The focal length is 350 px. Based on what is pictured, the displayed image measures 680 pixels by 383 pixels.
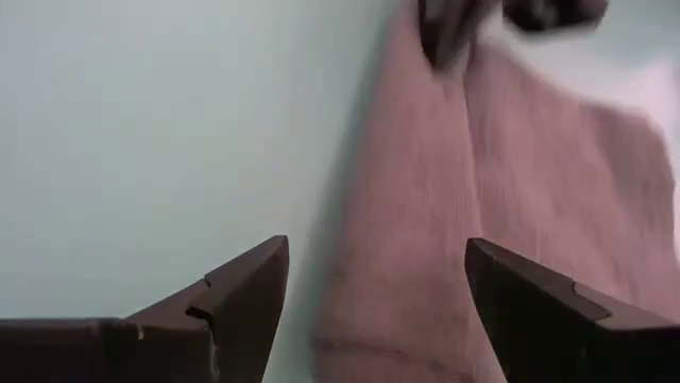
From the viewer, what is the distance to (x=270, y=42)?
0.21 metres

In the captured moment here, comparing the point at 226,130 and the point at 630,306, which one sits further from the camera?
the point at 226,130

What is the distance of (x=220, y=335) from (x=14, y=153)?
128mm

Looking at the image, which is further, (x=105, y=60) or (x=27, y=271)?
(x=105, y=60)

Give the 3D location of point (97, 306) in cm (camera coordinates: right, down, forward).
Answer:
(-8.4, 3.9, 11.7)

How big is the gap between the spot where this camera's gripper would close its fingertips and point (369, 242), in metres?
0.05

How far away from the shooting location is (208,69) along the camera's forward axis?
183 millimetres

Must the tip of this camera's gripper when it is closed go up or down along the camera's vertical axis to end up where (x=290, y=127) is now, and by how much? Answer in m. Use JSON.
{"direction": "up", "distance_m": 0.054}

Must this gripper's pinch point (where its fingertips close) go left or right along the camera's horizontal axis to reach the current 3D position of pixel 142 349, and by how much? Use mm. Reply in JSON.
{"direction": "left", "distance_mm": 35}

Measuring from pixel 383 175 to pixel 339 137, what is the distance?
0.135 feet

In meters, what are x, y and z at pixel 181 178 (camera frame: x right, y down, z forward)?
(-0.070, -0.006, 0.150)

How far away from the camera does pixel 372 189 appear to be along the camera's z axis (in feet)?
0.54

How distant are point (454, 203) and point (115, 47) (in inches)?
7.28

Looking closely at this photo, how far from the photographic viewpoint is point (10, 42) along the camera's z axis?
14.7cm

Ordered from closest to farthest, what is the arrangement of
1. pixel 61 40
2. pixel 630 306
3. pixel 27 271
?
1. pixel 630 306
2. pixel 27 271
3. pixel 61 40

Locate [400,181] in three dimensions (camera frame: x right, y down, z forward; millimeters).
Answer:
(29, -6, 171)

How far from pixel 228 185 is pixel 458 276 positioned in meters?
0.11

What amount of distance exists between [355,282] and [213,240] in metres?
0.06

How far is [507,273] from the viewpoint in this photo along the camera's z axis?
81 millimetres

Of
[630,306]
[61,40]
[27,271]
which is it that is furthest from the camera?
[61,40]

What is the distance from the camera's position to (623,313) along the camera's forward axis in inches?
2.37

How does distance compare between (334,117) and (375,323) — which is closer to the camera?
(375,323)

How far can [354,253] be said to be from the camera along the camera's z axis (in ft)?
0.50

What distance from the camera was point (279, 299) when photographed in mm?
95

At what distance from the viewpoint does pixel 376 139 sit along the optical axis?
0.18 m

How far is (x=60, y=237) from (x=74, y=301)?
24 mm

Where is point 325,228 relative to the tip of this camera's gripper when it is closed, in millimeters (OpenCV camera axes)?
(-18, -2, 57)
